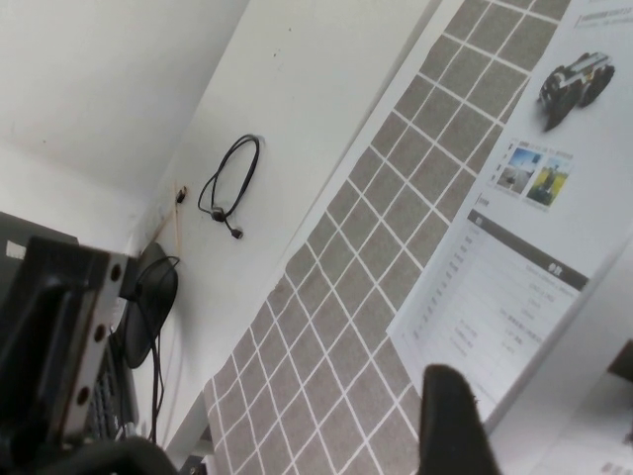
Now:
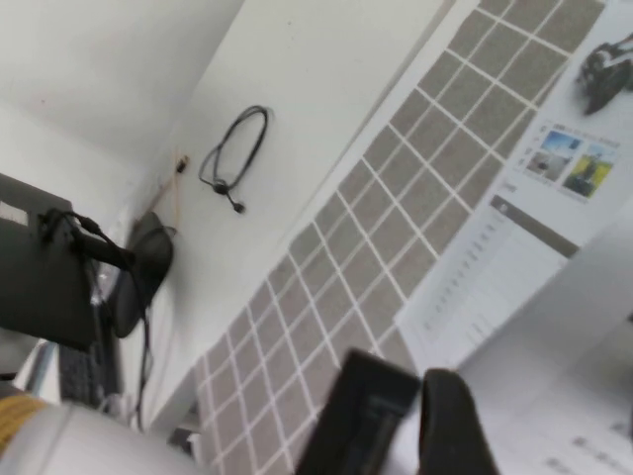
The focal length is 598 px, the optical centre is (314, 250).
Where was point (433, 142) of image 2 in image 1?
[411, 160]
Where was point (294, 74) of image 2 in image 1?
[281, 103]
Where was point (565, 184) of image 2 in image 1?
[529, 195]
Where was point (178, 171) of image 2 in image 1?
[178, 202]
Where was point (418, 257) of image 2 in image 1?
[405, 270]
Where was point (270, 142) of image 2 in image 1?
[263, 169]
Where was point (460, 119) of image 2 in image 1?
[434, 138]
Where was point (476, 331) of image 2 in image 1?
[459, 335]
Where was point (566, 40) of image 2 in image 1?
[524, 59]
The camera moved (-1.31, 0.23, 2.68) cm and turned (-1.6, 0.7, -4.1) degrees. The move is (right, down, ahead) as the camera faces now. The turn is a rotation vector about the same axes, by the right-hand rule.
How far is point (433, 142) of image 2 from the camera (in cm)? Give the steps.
Same point in image 1: (411, 160)
Lens distortion: small
Corrected for the turn = (411, 160) rotated by (1.6, -0.7, 4.1) degrees = (411, 150)
Disparity in x = 411 − 433 = -22 px
Pixels from centre = 411 − 314 = 97 px
Depth = (focal length × move right − pixels from centre × move ahead) / disparity = (598 × (-1.31) − 97 × 2.68) / (-22) = (-783.38 − 259.96) / (-22) = -1043.34 / (-22) = 47.4 cm
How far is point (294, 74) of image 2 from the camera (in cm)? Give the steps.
Same point in image 1: (281, 103)
Lens distortion: small
Corrected for the turn = (281, 103) rotated by (1.6, -0.7, 4.1) degrees = (285, 83)
Disparity in x = 285 − 294 = -9 px, too small to triangulate
Depth ≈ 76.3 cm
